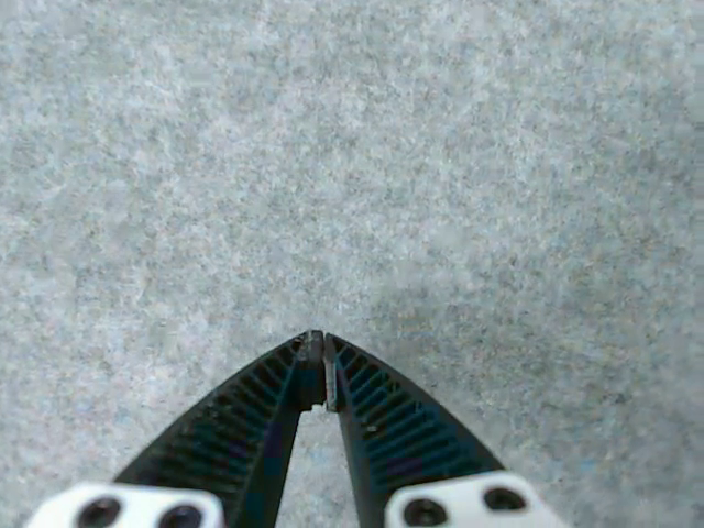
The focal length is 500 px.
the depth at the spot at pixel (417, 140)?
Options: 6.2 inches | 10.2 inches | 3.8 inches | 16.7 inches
6.2 inches
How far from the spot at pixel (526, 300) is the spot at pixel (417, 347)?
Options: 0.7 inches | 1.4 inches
1.4 inches
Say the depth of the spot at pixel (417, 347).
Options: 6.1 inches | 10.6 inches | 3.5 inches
6.1 inches
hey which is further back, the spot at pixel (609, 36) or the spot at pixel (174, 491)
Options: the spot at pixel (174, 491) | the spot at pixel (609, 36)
the spot at pixel (609, 36)
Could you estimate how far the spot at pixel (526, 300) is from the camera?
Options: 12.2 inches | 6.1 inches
6.1 inches
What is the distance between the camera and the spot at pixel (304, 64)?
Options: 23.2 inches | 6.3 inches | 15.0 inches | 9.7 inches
6.3 inches
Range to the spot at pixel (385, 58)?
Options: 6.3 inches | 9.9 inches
6.3 inches
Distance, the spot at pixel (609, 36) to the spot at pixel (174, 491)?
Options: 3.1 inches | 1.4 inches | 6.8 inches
6.8 inches
